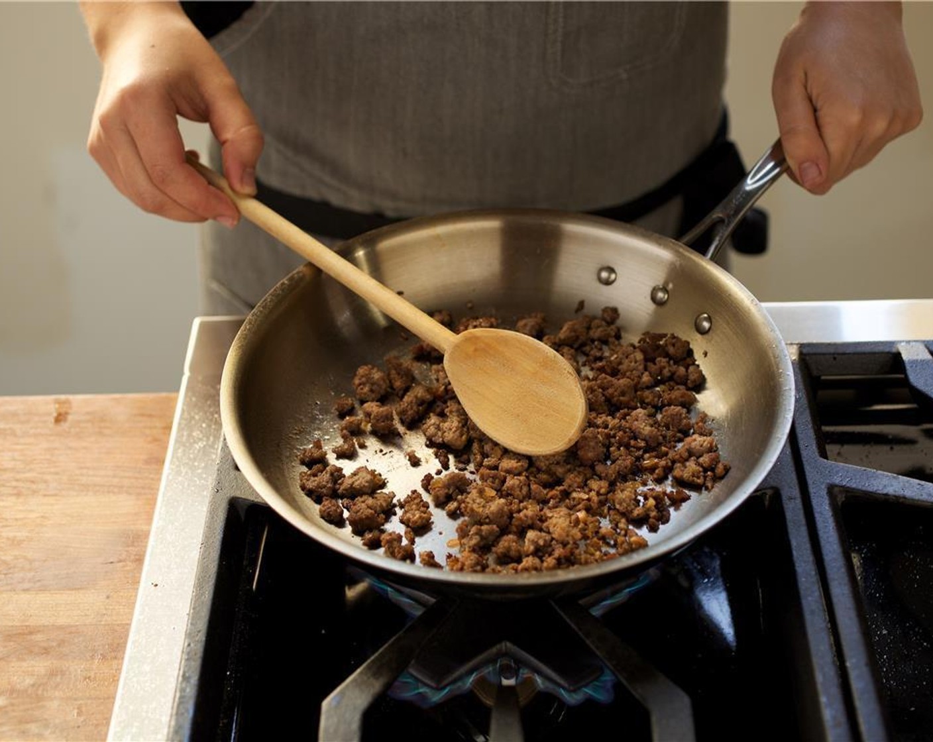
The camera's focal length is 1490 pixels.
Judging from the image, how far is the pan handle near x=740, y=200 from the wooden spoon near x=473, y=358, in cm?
about 17 cm

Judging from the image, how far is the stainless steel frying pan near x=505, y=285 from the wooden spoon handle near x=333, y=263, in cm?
about 11 cm

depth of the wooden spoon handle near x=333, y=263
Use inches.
about 32 in

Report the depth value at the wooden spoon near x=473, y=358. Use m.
about 0.79 m

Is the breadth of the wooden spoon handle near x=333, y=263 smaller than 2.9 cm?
yes

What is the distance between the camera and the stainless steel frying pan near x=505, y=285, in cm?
about 87 cm

